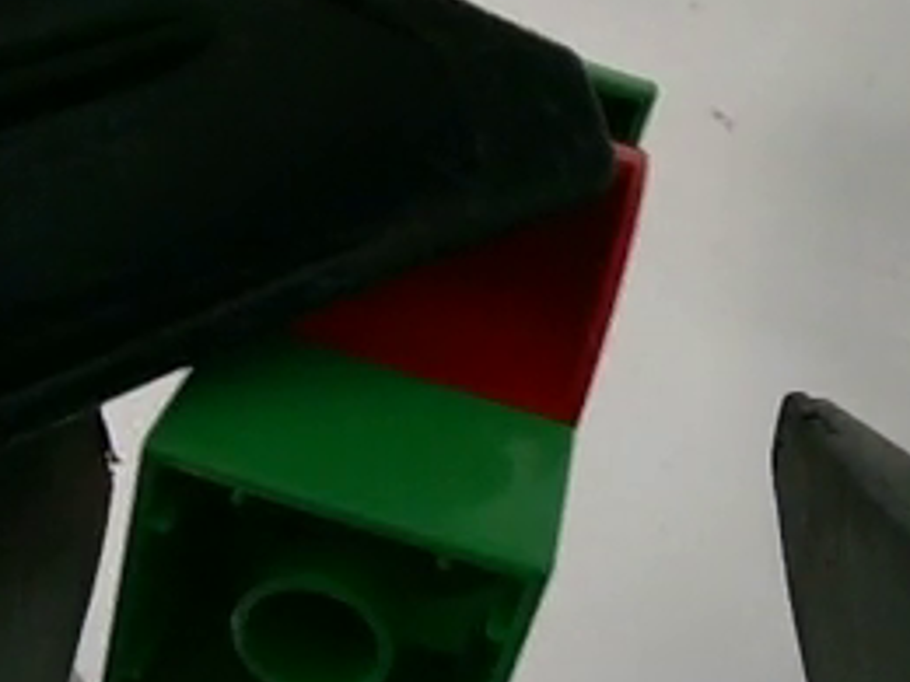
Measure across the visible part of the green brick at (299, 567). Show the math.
Actual size ~ 3.1 cm
Edge pixels: (135, 515), (521, 638)
Size in pixels = sqrt((521 - 135)**2 + (638 - 515)**2) = 405 px
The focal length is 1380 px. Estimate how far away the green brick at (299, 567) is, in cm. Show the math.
Distance = focal length * actual size / size in pixels = 1380 * 3.1 / 405 = 10.6 cm
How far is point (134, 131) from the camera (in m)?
0.10
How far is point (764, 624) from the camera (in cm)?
26.0
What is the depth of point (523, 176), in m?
0.11
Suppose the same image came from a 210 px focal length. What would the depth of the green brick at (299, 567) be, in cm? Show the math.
Distance = focal length * actual size / size in pixels = 210 * 3.1 / 405 = 1.6 cm
